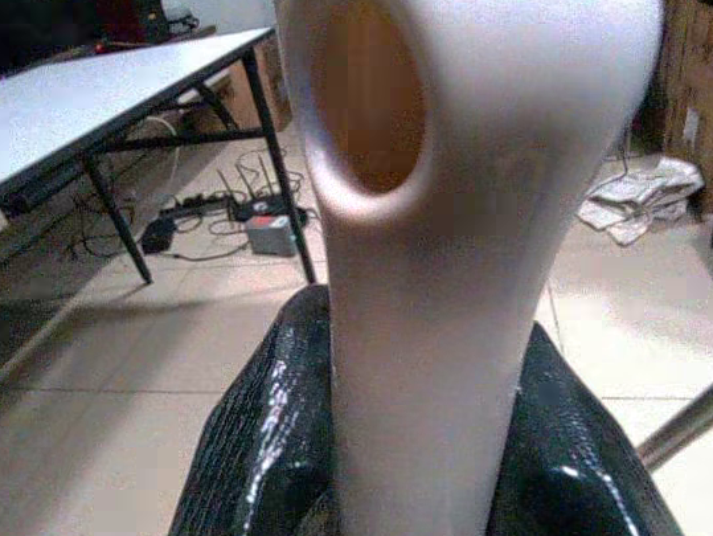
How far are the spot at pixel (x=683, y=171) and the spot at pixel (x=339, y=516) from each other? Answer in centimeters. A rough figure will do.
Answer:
148 cm
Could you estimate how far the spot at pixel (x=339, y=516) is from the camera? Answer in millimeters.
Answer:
The camera is 69 mm from the spot at pixel (x=339, y=516).
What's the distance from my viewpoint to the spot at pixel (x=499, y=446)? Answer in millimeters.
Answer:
About 63 mm from the camera.
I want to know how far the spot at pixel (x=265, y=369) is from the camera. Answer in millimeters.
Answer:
Approximately 66 mm.
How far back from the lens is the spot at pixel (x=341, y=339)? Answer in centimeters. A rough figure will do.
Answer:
The depth is 6 cm.
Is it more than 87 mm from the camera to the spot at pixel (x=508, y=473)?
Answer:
No
